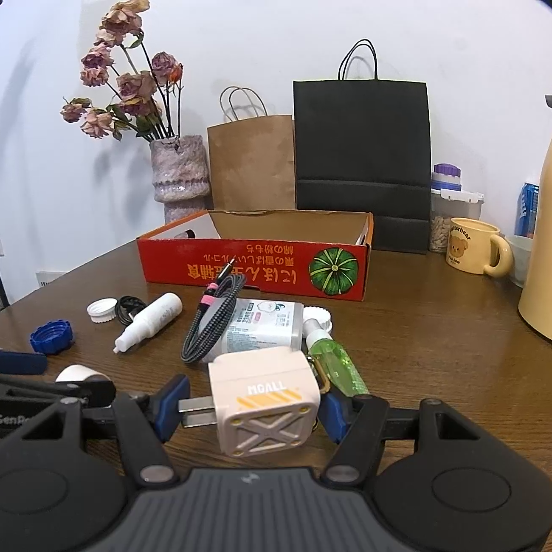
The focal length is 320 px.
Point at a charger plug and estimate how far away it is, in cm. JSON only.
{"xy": [263, 405], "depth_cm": 10.8}
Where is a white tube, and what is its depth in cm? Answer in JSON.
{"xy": [166, 307], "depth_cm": 34.2}
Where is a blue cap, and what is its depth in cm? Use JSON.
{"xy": [53, 336], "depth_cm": 30.1}
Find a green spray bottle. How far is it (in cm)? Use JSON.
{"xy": [334, 359], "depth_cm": 22.3}
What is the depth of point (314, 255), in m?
0.364
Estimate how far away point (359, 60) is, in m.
0.495
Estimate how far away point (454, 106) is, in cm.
46.4
